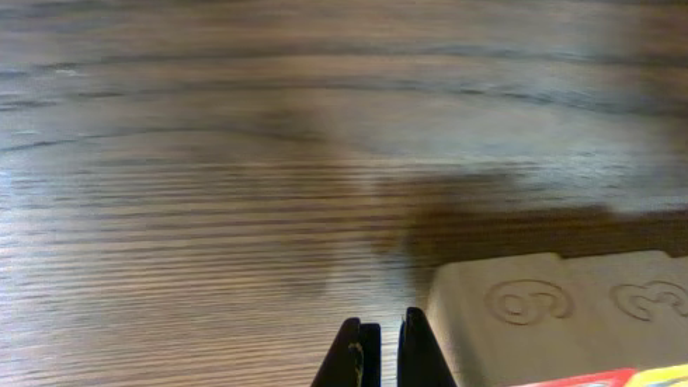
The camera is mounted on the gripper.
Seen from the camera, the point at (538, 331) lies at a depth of 0.087 m.
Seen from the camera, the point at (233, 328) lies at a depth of 0.107 m.
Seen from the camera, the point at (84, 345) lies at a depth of 0.103 m.
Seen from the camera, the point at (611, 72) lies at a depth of 0.078 m.
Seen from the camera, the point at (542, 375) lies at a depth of 0.081 m.
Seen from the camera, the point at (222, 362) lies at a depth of 0.114 m.
